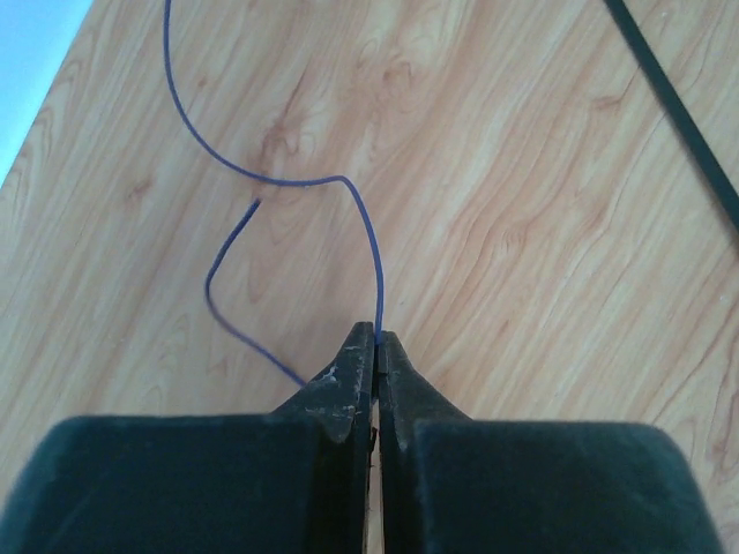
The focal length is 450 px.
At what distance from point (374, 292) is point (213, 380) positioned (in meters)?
0.075

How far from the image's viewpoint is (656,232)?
0.139m

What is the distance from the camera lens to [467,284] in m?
0.155

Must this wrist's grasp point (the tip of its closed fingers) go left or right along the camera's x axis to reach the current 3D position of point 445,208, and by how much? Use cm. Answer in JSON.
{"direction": "right", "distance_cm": 2.5}

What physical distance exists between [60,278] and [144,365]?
0.068 metres

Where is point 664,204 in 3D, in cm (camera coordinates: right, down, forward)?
(9.0, -2.4, 14.0)

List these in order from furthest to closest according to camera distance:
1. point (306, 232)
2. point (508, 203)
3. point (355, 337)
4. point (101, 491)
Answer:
point (306, 232) → point (508, 203) → point (355, 337) → point (101, 491)

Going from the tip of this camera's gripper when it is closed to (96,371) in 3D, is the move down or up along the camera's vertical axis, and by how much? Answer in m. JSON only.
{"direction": "down", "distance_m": 0.022}

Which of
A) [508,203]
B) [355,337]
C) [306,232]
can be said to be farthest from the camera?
[306,232]

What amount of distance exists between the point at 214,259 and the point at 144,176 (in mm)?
59

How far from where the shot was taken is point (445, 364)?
0.502 ft

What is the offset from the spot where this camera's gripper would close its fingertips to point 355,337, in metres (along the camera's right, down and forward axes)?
(-0.005, -0.002, -0.018)

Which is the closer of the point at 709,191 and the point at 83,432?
the point at 83,432

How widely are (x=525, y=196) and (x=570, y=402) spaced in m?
0.068

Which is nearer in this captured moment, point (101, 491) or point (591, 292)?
point (101, 491)

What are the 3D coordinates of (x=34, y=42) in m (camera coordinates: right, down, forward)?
(-0.186, -0.130, 0.242)

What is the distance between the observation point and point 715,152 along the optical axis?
5.42 inches

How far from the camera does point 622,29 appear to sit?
151 millimetres

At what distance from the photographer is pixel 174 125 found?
206mm

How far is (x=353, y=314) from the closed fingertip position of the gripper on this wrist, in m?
0.019

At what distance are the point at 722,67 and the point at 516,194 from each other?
0.240ft

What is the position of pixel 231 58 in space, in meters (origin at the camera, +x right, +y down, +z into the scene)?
(-0.065, -0.101, 0.202)

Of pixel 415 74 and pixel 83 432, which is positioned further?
pixel 415 74

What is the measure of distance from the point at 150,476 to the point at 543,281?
0.448 ft

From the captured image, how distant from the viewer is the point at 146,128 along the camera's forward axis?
0.211 m

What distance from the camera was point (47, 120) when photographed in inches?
9.17

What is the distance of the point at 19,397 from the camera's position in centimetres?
21.0
